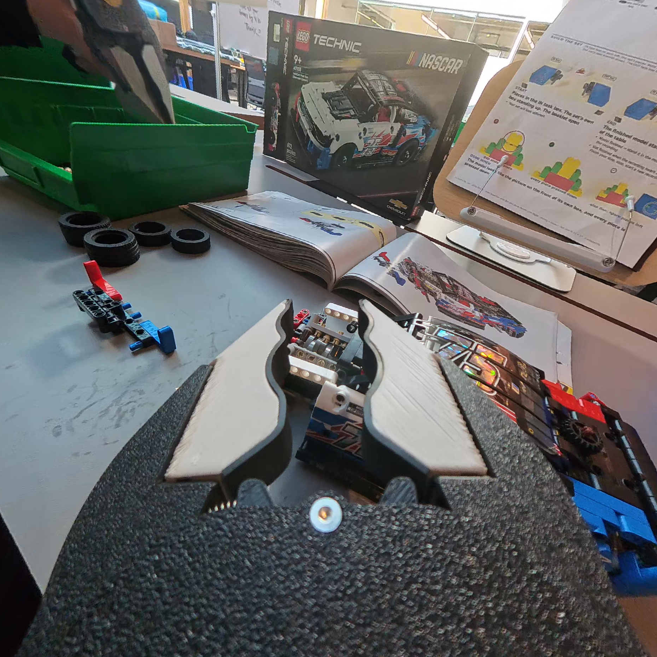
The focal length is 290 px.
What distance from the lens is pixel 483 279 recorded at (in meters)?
0.444

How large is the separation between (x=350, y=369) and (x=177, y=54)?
3708 mm

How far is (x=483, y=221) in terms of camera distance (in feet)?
1.441

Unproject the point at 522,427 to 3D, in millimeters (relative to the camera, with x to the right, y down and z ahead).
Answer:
(100, 51, 147)

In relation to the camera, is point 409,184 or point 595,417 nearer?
point 595,417

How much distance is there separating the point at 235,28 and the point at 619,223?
3347 millimetres

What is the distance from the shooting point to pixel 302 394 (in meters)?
0.201

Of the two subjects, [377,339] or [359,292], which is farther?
[359,292]

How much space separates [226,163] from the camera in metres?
0.455

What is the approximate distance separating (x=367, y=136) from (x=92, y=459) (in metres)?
0.654

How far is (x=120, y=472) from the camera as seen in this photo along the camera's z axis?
0.062 metres

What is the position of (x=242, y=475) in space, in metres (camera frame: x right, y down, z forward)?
(-0.019, 0.033, 0.063)

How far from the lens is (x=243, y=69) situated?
4256 mm

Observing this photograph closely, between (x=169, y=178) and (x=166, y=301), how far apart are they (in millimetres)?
222

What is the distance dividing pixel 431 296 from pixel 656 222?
0.331 metres

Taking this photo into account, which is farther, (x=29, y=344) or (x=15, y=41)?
(x=15, y=41)

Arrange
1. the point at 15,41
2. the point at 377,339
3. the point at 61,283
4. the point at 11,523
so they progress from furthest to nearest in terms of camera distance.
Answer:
the point at 15,41 > the point at 61,283 > the point at 11,523 > the point at 377,339

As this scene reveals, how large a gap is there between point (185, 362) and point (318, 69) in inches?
26.27

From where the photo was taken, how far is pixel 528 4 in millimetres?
4613

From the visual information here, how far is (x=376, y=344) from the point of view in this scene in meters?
0.103

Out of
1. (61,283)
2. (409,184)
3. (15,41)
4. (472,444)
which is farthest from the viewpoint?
(409,184)

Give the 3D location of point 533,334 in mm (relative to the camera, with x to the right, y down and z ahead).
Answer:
(249, 7, 347)

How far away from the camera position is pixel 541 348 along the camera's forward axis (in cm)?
32.7
